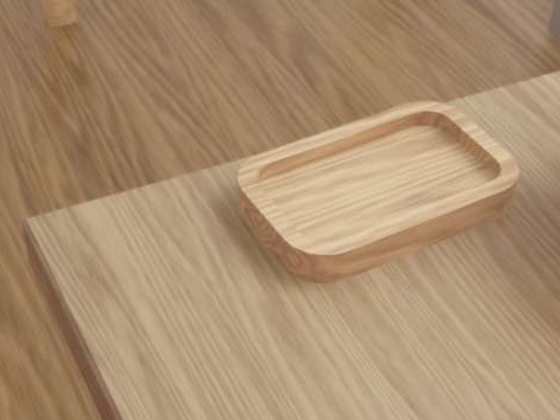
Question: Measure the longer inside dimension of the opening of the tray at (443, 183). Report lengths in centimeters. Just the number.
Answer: 10.4

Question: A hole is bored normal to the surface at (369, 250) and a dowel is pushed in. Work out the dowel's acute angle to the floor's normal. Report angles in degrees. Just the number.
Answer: 89

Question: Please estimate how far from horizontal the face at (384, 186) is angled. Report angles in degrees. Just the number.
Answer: 0

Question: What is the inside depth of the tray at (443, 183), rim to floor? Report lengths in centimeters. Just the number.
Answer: 0.8

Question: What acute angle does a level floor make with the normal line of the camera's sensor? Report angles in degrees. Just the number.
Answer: 41

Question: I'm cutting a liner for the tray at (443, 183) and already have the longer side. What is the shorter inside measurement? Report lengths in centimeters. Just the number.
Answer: 5.9

